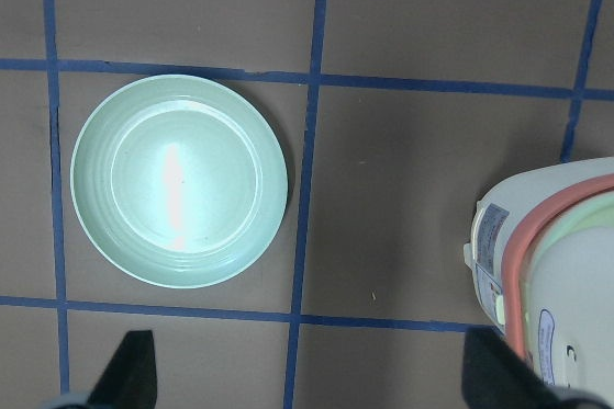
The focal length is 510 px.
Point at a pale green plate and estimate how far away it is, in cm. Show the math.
Pixel: (178, 173)
Edge pixels: (70, 182), (287, 182)
Span in pixels = 287 - 70 = 217 px
Actual span ~ 20.5 cm
Distance = focal length * actual span / span in pixels = 510 * 20.5 / 217 = 48.2 cm
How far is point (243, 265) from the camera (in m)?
0.492
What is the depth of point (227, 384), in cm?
52.7
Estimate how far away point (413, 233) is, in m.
0.494
